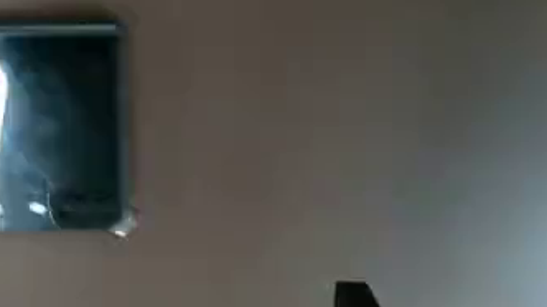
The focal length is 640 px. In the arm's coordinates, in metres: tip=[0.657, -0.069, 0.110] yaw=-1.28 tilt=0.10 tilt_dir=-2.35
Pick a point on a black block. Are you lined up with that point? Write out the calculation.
Black block: pixel (30, 127)
Where the gripper would land: (156, 149)
Gap right in the image ≈ -0.048 m
Gap up in the image ≈ 0.012 m
Image right, in the arm's axes = (cos(yaw), sin(yaw)) = (cos(-1.28), sin(-1.28)) = (0.287, -0.958)
Image up, in the arm's axes = (-sin(yaw), cos(yaw)) = (0.958, 0.287)
Move = gap right × image right + gap up × image up = -0.048 × (0.287, -0.958) + 0.012 × (0.958, 0.287) = (-0.002, 0.049) m
Target = tip + move = (0.657, -0.069) + (-0.002, 0.049) = (0.655, -0.020) m
Length of the move = √((-0.002)² + 0.049²) = 0.049 m
Lined up (within 0.02 m)? 0.049 ≥ 0.02, so no
